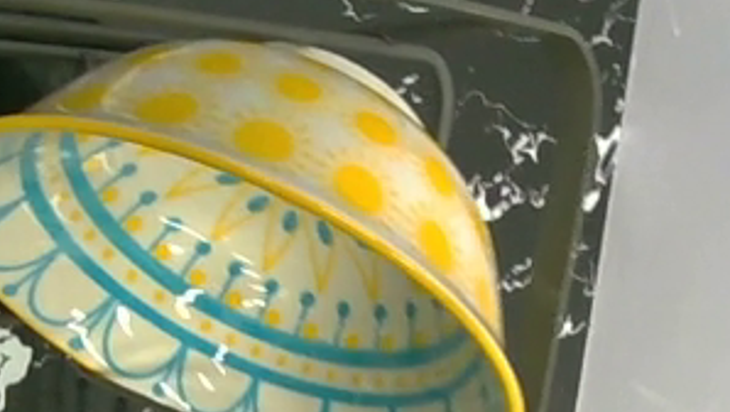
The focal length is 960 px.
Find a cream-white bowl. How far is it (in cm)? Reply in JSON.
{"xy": [241, 251], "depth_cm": 23.5}
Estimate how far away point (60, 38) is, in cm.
23.4
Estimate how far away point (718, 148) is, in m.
0.429
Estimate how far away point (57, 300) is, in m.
0.222
